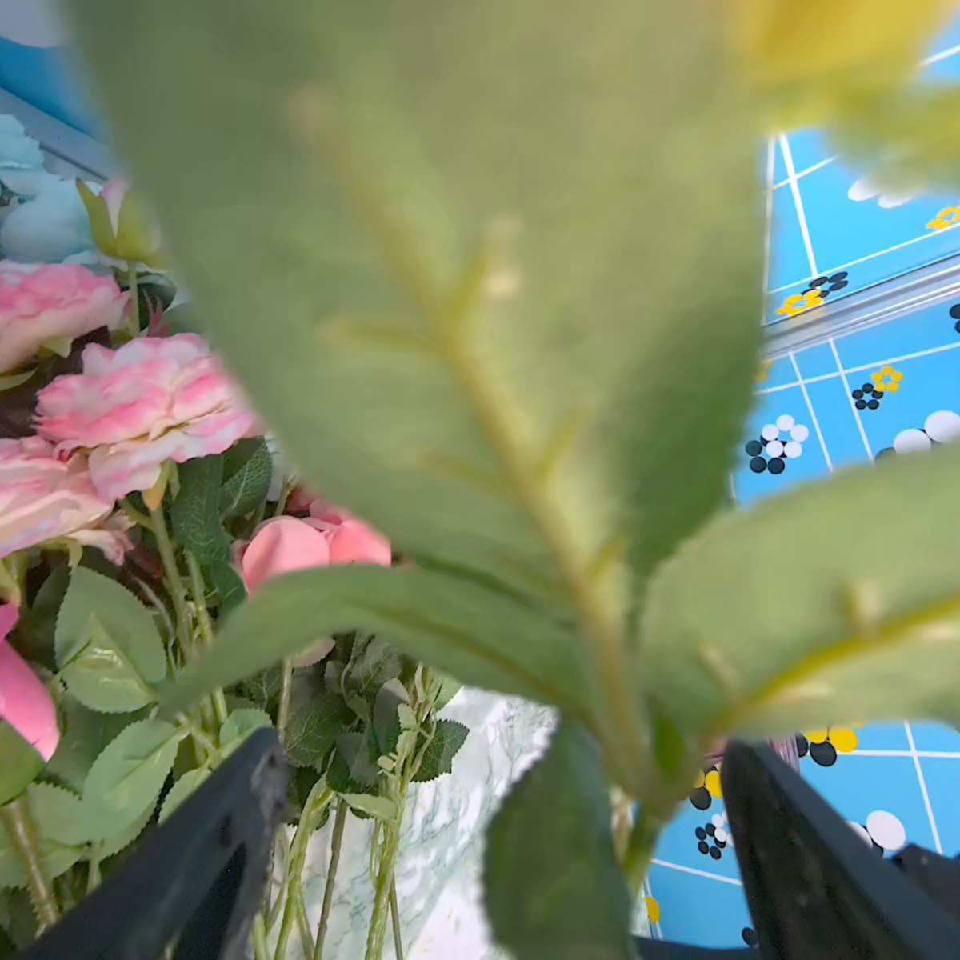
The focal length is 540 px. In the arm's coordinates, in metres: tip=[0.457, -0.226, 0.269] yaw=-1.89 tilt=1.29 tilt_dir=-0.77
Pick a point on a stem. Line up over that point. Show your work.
Stem: pixel (16, 818)
Going straight down, the gripper lands at: (493, 754)
Offset right in the image ≈ -0.002 m
Offset up in the image ≈ -0.008 m
Image right, in the arm's axes = (cos(yaw), sin(yaw)) = (cos(-1.89), sin(-1.89)) = (-0.314, -0.949)
Image up, in the arm's axes = (-sin(yaw), cos(yaw)) = (0.949, -0.314)
Move = offset right × image right + offset up × image up = -0.002 × (-0.314, -0.949) + (-0.008) × (0.949, -0.314) = (-0.007, 0.004) m
New position = tip + move = (0.457, -0.226) + (-0.007, 0.004) = (0.450, -0.222) m
Distance to move = √((-0.007)² + 0.004²) = 0.008 m
Already lined up (within 0.02 m)? 0.008 < 0.02, so yes
